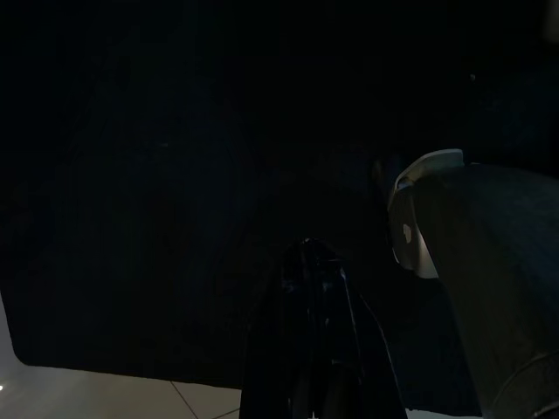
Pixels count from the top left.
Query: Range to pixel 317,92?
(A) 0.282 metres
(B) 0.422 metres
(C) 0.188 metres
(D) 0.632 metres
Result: (B)
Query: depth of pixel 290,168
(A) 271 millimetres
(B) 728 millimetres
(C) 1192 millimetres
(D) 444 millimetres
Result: (D)
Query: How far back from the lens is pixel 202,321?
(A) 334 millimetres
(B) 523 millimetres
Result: (B)
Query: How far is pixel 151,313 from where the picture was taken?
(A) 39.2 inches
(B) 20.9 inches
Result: (B)
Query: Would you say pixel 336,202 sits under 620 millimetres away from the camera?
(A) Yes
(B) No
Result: (A)
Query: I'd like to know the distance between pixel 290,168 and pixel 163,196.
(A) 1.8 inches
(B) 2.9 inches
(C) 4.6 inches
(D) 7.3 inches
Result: (D)
